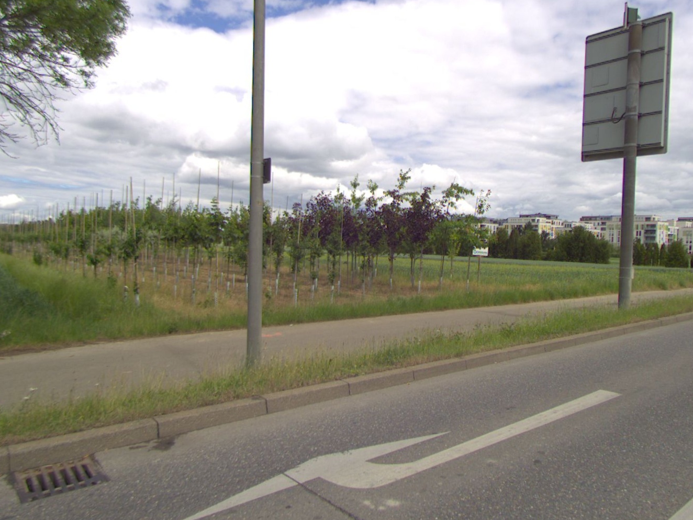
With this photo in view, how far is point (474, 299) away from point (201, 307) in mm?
9988

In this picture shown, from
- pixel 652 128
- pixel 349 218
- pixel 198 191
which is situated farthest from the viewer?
pixel 349 218

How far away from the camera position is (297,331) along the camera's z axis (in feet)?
40.7

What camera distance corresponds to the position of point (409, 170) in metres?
29.0

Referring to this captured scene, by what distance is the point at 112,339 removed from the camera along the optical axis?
10710 millimetres

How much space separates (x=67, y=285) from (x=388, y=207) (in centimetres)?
1507

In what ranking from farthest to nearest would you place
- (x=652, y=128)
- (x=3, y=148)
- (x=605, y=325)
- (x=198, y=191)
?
(x=198, y=191) → (x=652, y=128) → (x=3, y=148) → (x=605, y=325)

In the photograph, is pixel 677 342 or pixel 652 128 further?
pixel 652 128

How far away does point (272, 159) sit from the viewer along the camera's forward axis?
6347 millimetres

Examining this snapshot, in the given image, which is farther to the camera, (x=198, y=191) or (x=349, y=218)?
(x=349, y=218)

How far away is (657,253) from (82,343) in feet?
263

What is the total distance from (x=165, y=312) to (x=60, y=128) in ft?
19.1

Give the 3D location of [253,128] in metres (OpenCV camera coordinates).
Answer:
(-1.13, -1.54, 6.32)

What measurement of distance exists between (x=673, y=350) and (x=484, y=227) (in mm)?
17364

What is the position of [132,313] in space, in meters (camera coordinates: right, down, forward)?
(-5.21, 1.24, 12.68)

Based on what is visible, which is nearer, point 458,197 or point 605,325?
point 605,325

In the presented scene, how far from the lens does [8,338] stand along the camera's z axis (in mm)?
9599

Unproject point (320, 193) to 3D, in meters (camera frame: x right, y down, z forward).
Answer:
(-1.47, -3.64, 29.56)

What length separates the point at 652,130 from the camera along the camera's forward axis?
1341 centimetres

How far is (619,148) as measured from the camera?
1415cm

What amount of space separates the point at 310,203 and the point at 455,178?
9178mm

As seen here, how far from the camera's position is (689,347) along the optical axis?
8.42 meters

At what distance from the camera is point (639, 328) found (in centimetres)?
1032
